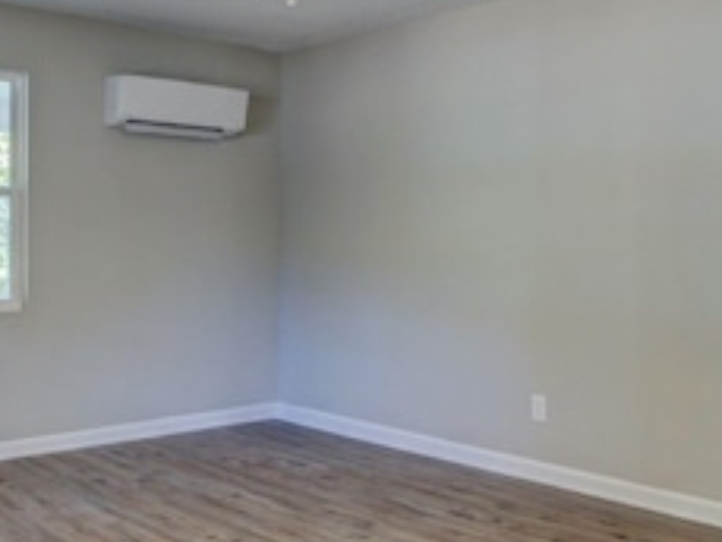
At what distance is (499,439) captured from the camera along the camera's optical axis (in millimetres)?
5057

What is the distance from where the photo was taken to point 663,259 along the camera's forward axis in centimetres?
430

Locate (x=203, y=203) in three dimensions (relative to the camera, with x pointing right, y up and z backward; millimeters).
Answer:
(-995, 433, -6126)

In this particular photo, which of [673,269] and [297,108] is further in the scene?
[297,108]

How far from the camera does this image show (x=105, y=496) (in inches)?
180

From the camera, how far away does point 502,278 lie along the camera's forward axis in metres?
5.04

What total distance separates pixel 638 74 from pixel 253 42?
273 centimetres

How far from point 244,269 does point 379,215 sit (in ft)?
3.60

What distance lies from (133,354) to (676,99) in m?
3.43

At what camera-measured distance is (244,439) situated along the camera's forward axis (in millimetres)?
5837

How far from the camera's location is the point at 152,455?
541 centimetres

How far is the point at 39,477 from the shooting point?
16.2 ft

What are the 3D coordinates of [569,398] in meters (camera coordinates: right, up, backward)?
(1.02, -0.62, -4.70)

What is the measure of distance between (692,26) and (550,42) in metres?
0.78

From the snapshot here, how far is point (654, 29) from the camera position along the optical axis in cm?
430

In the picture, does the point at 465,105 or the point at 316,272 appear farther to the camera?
the point at 316,272

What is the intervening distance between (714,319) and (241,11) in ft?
9.83

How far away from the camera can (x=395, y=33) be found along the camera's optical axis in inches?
222

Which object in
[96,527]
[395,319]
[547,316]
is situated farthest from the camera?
[395,319]

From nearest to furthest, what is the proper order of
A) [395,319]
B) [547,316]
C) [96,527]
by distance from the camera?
[96,527] → [547,316] → [395,319]

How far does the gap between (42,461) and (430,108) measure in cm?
288

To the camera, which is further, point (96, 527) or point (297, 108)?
point (297, 108)

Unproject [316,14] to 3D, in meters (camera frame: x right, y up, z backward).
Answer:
(-0.24, 1.45, -5.39)
